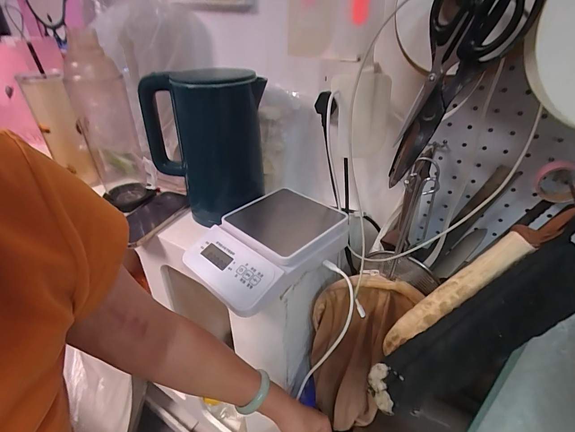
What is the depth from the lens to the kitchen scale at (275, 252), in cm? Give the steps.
Opposite edges: (215, 295), (336, 208)
Actual span parallel to the image plane ≈ 22.8 cm
Span in the image = √((336 − 215)² + (295 − 208)²) = 149 px
Focal length ≈ 320 px
Depth = focal length × actual span ÷ span in the image = 320 × 22.8 ÷ 149 = 49.0 cm
